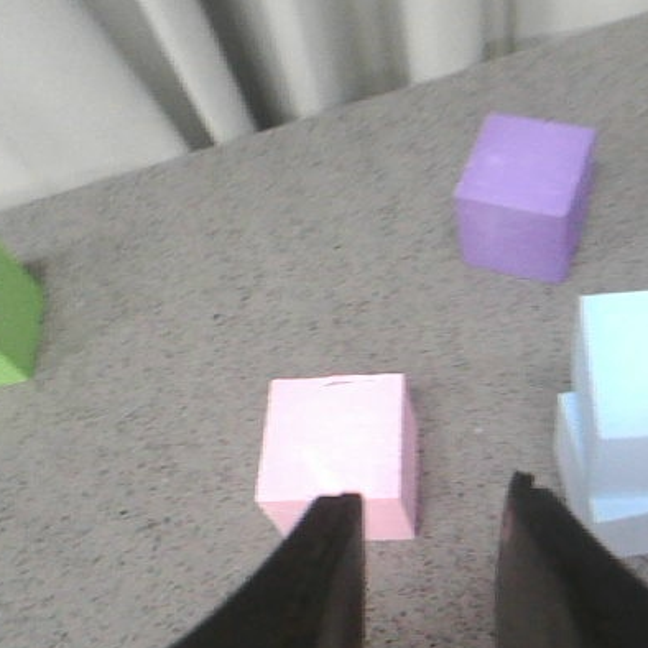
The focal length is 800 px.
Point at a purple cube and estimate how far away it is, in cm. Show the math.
Location: (525, 186)
Edge pixels: (507, 272), (535, 120)
Apparent size = sqrt((535 - 507)^2 + (272 - 120)^2) = 155 px
True size ≈ 8.2 cm
Depth = focal length * true size / apparent size = 800 * 8.2 / 155 = 42.3 cm
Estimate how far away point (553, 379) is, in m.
0.421
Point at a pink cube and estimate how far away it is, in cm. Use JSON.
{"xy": [337, 433], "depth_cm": 35.3}
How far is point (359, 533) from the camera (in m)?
0.112
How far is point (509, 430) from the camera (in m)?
0.409
